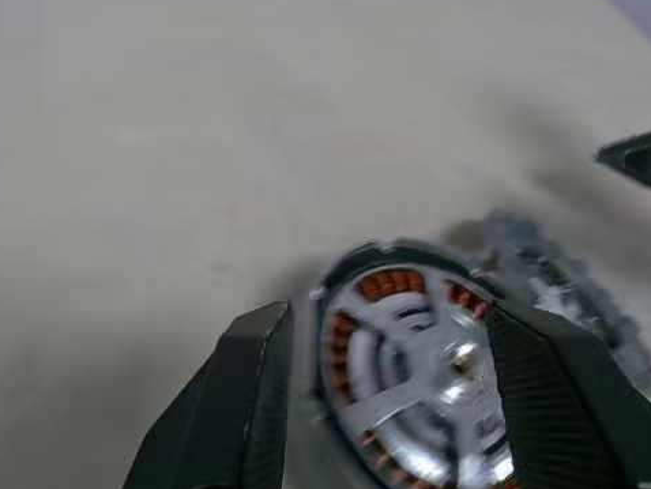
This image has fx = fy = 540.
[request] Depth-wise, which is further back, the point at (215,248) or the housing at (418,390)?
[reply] The farther one is the point at (215,248).
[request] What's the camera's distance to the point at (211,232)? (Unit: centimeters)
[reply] About 19.9 centimeters from the camera.
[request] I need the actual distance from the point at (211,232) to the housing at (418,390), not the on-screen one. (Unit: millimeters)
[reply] Somewhere around 94 millimeters.
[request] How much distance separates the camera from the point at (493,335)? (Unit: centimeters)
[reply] 10.2 centimeters or so.
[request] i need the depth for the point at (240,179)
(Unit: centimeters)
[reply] Estimated at 22.4 centimeters.
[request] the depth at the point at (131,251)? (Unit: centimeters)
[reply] Around 17.9 centimeters.
